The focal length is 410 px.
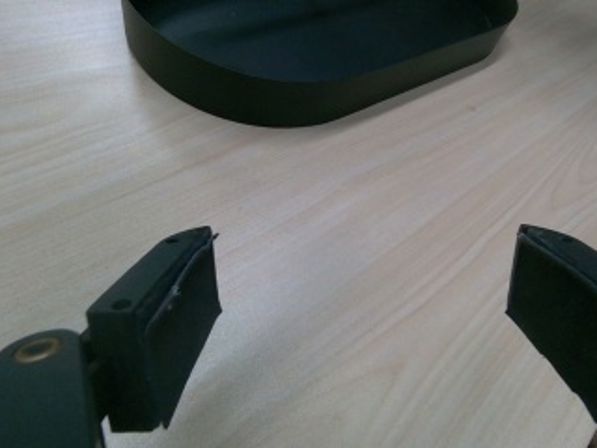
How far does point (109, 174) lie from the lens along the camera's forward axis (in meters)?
0.17

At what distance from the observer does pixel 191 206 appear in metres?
0.17

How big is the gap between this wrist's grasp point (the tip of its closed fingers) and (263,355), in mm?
60

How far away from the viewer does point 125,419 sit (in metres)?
0.07

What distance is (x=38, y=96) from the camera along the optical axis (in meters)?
0.19

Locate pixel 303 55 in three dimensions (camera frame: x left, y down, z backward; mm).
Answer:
(-3, -103, -246)

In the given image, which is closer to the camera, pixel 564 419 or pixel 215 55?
pixel 564 419

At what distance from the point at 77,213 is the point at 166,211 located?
1.28 inches

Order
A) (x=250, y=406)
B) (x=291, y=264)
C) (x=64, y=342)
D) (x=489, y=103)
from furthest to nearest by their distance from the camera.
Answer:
(x=489, y=103) > (x=291, y=264) > (x=250, y=406) > (x=64, y=342)

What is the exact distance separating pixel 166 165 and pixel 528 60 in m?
0.29

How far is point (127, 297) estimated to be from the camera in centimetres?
6.9

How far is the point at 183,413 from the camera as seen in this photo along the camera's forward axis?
5.10 inches

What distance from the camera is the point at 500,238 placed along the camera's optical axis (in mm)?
198

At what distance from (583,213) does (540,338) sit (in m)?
0.18

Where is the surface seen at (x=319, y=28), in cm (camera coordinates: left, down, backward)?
(-1.4, -12.9, -26.5)

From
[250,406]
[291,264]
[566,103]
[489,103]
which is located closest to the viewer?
[250,406]

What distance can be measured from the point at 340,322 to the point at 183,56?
0.14m

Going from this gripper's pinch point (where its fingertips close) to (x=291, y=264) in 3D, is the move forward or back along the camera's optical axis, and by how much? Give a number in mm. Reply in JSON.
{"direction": "forward", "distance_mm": 55}

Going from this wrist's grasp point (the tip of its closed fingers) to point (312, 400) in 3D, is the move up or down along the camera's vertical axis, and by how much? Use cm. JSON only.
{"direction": "down", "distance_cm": 5.4}

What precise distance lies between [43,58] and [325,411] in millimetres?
206

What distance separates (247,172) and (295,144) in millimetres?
32

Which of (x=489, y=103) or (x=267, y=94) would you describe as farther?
(x=489, y=103)

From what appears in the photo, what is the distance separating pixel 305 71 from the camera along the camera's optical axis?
0.780ft

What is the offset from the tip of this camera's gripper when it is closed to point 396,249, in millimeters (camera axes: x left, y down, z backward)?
(-27, 5, -70)

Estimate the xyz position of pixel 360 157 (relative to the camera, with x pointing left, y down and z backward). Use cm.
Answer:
(-3.3, -3.4, -20.9)

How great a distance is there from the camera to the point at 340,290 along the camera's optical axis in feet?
0.54

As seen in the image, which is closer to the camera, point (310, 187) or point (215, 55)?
point (310, 187)
